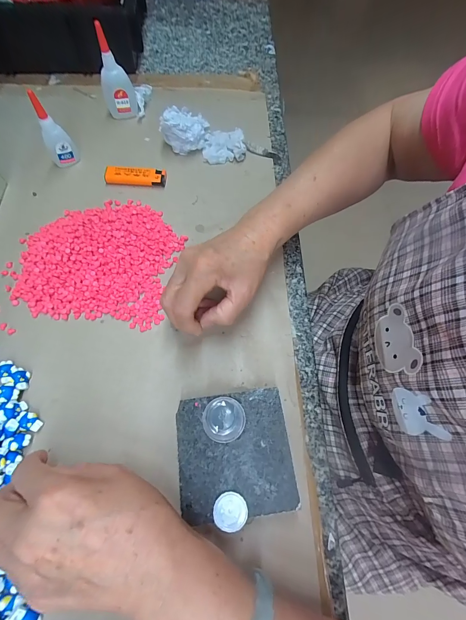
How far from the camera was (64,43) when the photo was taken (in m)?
0.459

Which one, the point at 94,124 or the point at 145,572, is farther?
the point at 94,124

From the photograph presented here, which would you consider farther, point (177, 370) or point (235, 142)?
point (235, 142)

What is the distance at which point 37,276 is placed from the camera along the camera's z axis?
309 millimetres

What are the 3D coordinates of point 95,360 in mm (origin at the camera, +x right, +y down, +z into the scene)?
(-142, 53, 292)

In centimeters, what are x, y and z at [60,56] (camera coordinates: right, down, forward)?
(-29.3, -43.2, 47.9)

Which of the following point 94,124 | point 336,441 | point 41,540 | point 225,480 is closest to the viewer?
point 41,540

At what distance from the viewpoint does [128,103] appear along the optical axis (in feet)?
1.422

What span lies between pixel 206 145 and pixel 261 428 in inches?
15.73

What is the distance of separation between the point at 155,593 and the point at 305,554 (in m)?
0.138

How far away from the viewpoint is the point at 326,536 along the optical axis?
0.808 feet

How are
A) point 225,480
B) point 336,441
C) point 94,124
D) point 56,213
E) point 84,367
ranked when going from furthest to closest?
point 94,124 > point 56,213 > point 336,441 > point 84,367 > point 225,480

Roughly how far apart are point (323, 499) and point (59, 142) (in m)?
0.518

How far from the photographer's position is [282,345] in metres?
0.306

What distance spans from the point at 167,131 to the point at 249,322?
0.295 metres

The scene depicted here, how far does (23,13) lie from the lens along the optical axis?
422 millimetres

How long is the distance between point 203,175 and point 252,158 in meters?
0.080

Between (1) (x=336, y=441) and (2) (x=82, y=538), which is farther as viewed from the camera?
(1) (x=336, y=441)

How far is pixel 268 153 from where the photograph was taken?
42.2 centimetres

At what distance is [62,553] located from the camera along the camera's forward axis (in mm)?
159

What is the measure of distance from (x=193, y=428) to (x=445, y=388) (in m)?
0.194

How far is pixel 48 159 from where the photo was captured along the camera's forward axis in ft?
1.321

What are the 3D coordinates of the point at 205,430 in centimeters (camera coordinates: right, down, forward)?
(-2.5, 10.8, 25.3)
